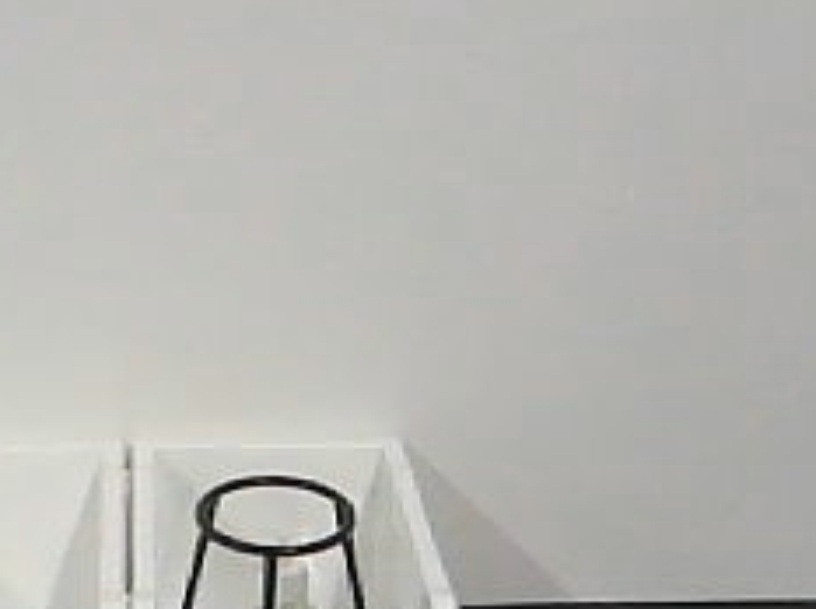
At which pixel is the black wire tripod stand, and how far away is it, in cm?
(341, 537), 98.7 cm
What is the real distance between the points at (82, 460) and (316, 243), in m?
0.179
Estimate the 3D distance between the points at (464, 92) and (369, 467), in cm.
21.3
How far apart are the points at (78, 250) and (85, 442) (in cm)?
11.2
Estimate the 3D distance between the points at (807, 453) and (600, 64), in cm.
27.1
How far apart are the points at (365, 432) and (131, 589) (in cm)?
20.8
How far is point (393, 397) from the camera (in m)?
0.973
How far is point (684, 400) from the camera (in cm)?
98.1
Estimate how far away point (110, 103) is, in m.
0.901
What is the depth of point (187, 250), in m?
0.939
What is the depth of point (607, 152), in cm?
92.0
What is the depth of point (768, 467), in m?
1.006
